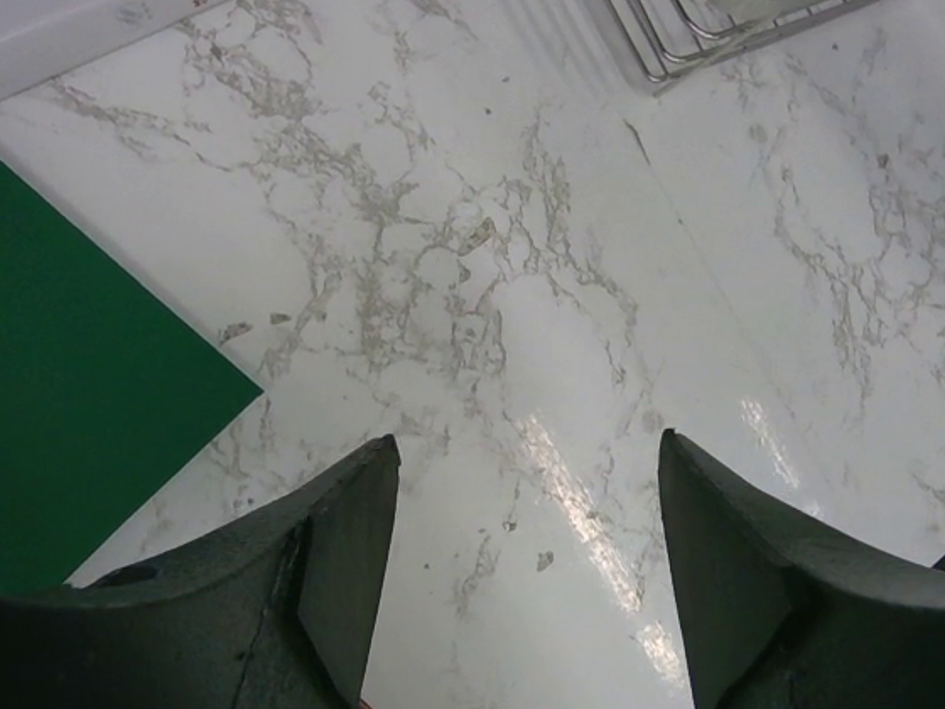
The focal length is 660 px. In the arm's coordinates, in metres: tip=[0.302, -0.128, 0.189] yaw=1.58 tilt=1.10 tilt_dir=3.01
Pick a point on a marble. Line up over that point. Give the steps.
Marble: pixel (394, 178)
Where the gripper would land: (433, 479)
Gap right in the picture ≈ -0.025 m
Gap up in the picture ≈ 0.150 m
Picture right, in the arm's axes = (cos(yaw), sin(yaw)) = (cos(1.58), sin(1.58)) = (-0.009, 1.000)
Picture up, in the arm's axes = (-sin(yaw), cos(yaw)) = (-1.000, -0.009)
Move = gap right × picture right + gap up × picture up = -0.025 × (-0.009, 1.000) + 0.150 × (-1.000, -0.009) = (-0.150, -0.026) m
Goal = tip + move = (0.302, -0.128) + (-0.150, -0.026) = (0.152, -0.154) m
Distance to move = √((-0.150)² + (-0.026)²) = 0.152 m
Lined up before the move (within 0.02 m)? 0.152 ≥ 0.02, so no
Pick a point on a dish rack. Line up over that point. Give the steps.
Dish rack: pixel (679, 17)
Where the gripper would land: (433, 479)
Gap right in the picture ≈ 0.141 m
Gap up in the picture ≈ 0.279 m
Picture right, in the arm's axes = (cos(yaw), sin(yaw)) = (cos(1.58), sin(1.58)) = (-0.009, 1.000)
Picture up, in the arm's axes = (-sin(yaw), cos(yaw)) = (-1.000, -0.009)
Move = gap right × picture right + gap up × picture up = 0.141 × (-0.009, 1.000) + 0.279 × (-1.000, -0.009) = (-0.280, 0.138) m
Goal = tip + move = (0.302, -0.128) + (-0.280, 0.138) = (0.022, 0.010) m
Distance to move = √((-0.280)² + 0.138²) = 0.312 m
Lined up before the move (within 0.02 m)? 0.312 ≥ 0.02, so no
